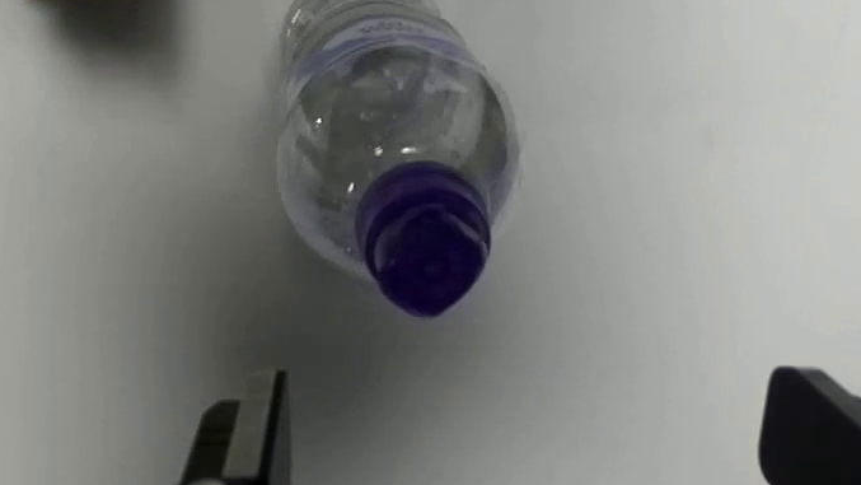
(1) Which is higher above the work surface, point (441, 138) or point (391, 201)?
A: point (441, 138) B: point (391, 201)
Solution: B
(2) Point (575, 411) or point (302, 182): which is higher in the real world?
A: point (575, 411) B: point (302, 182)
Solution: B
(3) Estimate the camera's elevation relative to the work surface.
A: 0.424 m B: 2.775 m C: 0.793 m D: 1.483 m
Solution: A
